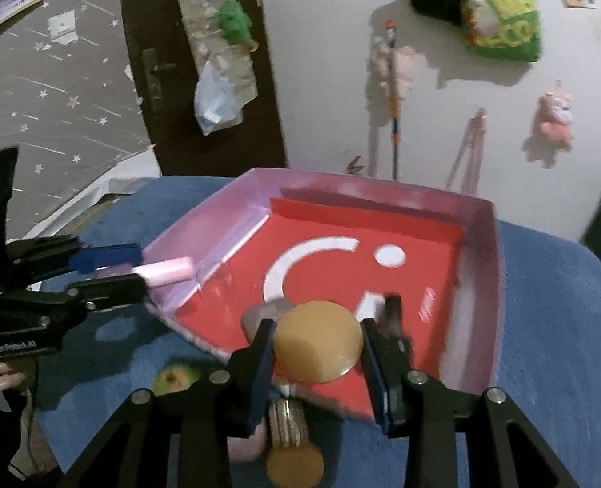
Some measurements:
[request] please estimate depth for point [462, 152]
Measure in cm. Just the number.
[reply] 105.8
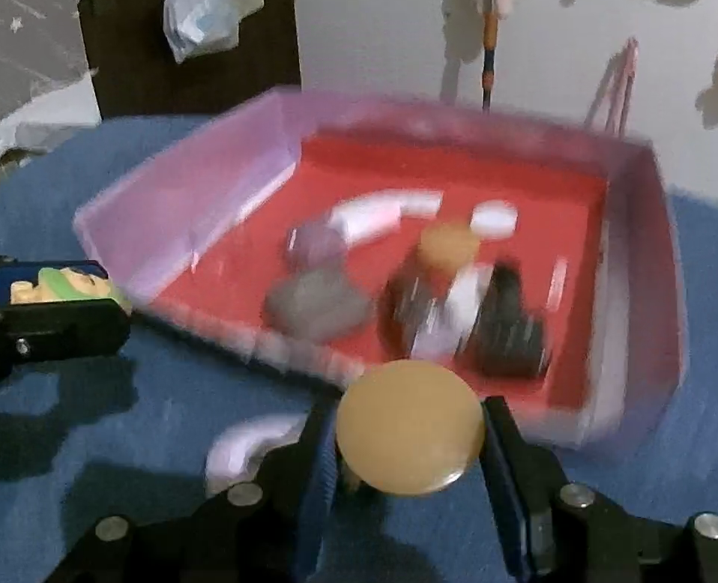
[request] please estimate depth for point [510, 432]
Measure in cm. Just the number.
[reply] 9.5
